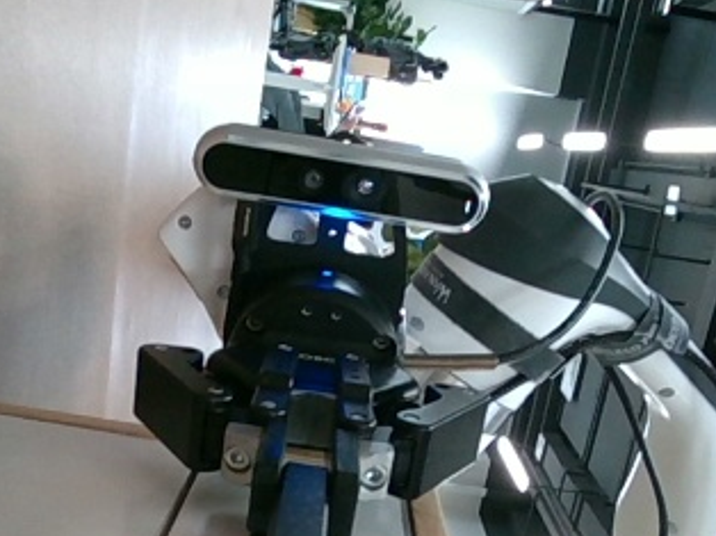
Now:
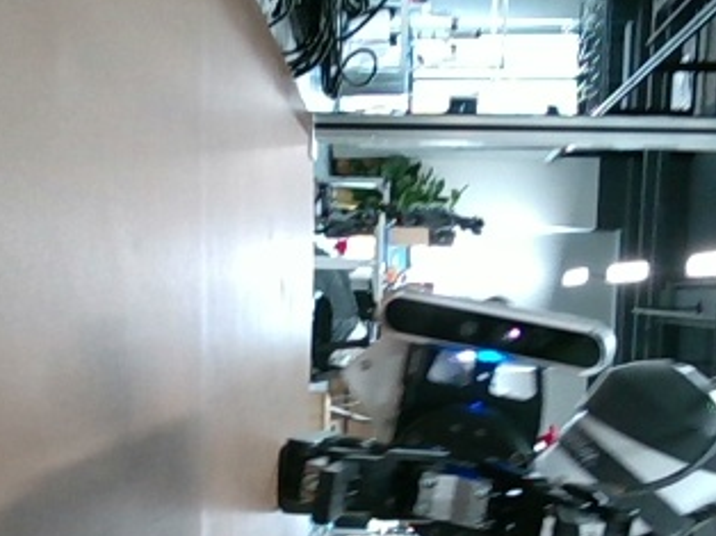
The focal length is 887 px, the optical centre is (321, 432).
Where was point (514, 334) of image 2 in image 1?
moved
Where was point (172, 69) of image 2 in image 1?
out of view
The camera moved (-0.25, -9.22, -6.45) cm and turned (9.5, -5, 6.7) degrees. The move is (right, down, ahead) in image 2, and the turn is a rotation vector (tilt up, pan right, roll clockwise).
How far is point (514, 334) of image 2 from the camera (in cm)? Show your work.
Same point in image 1: it moved, so can't triangulate
Depth: about 43.5 cm
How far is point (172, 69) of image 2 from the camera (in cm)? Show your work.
Same point in image 1: out of view, so can't triangulate
Depth: about 59.1 cm
